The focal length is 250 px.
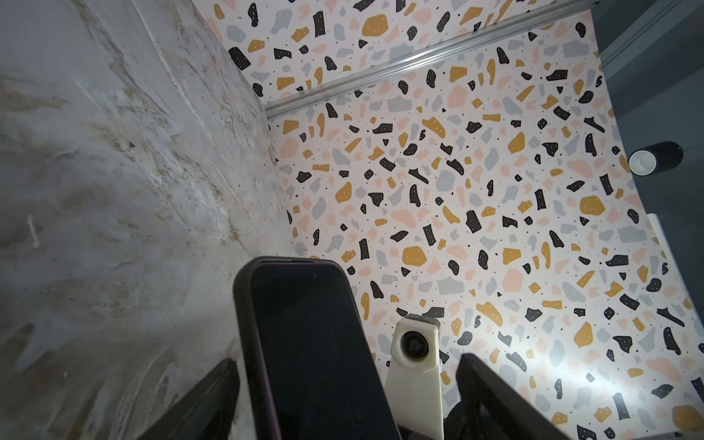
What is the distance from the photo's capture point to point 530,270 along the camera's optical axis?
65.8cm

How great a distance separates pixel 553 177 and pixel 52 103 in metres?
0.924

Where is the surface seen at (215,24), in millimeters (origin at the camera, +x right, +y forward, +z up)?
(-254, 478, 375)

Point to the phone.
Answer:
(316,343)

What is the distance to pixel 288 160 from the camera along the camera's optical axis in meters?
0.722

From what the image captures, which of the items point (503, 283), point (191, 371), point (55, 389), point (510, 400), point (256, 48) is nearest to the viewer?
point (510, 400)

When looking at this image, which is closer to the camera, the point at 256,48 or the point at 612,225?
the point at 256,48

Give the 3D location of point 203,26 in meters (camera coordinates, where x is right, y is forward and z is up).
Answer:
(-0.247, 0.427, 0.331)

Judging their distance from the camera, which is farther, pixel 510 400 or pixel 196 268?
pixel 196 268

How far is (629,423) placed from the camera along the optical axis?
0.587m

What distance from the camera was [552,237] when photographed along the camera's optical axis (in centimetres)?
66.6

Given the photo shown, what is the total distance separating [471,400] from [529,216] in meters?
0.752

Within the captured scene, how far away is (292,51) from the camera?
0.581 m

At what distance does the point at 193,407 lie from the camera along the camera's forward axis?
6.9 centimetres

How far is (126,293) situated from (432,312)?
0.632 meters

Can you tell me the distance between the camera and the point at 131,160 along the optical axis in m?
0.215

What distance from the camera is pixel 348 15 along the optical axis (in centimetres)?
53.8

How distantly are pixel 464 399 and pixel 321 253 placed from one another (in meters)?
0.609
